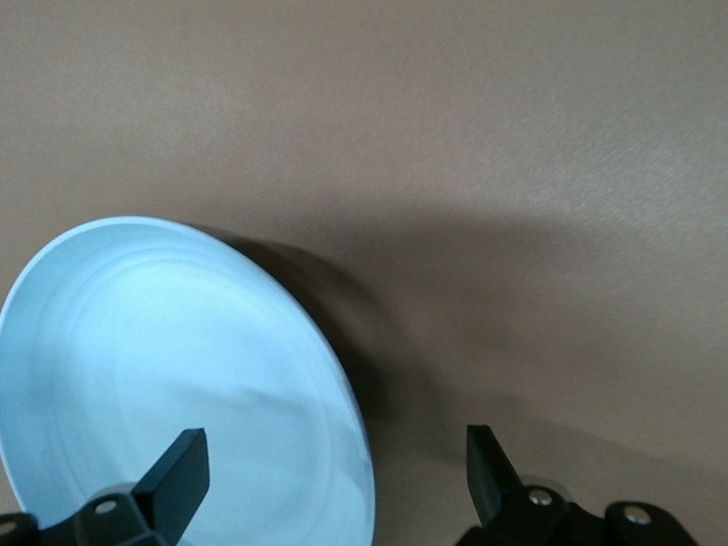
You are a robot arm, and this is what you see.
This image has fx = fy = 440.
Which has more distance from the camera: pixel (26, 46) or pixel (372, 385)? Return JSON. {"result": "pixel (26, 46)"}
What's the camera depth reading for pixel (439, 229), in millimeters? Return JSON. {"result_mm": 165}
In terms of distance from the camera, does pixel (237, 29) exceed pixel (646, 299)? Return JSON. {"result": true}
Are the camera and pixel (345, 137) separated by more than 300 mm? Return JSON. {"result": false}
